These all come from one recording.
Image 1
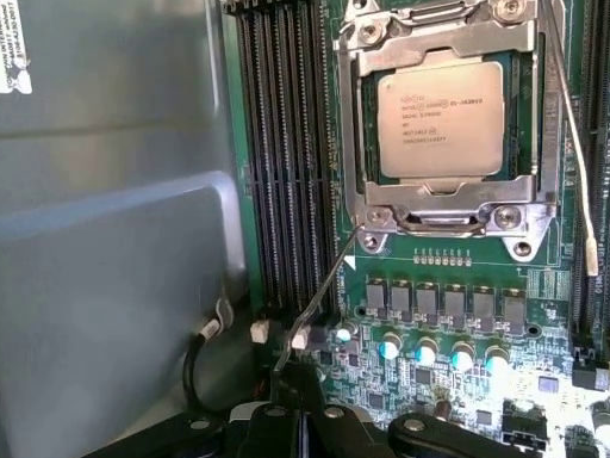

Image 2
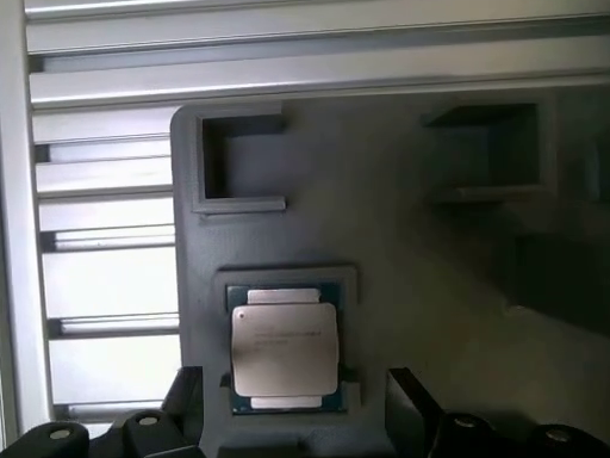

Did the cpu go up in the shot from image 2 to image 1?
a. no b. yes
b
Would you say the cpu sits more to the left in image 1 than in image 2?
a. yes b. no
b
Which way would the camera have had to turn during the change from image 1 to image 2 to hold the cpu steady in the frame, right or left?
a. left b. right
a
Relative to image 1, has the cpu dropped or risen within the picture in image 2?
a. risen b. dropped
b
